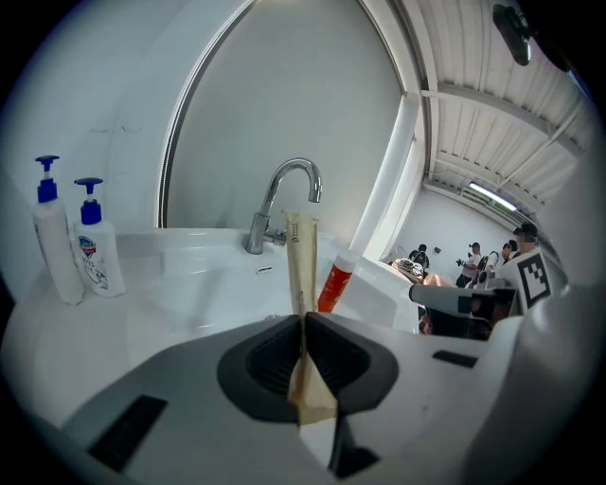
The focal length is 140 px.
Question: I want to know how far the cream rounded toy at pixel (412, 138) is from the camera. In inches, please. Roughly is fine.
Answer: no cream rounded toy in view

